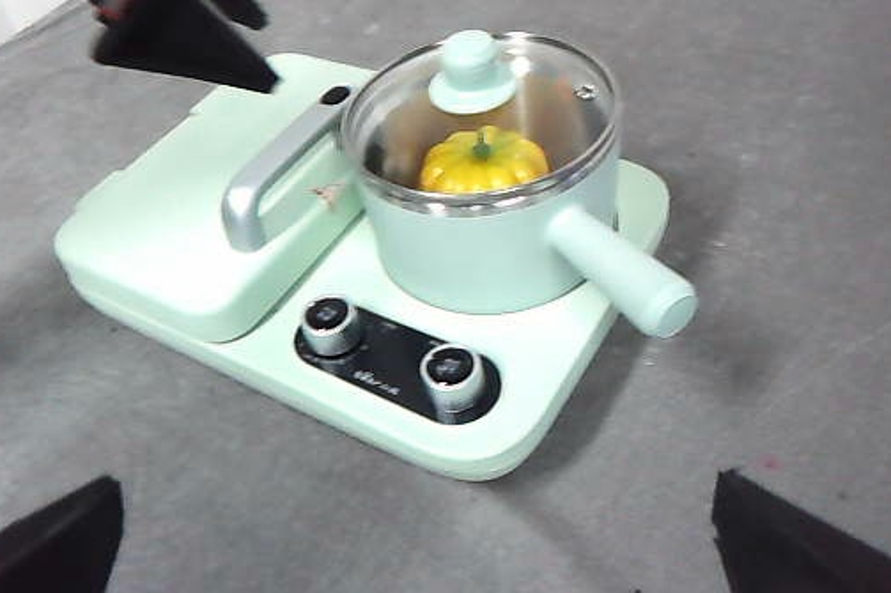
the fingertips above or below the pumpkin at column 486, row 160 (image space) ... below
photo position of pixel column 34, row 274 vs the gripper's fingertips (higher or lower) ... higher
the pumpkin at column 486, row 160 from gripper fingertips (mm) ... 389
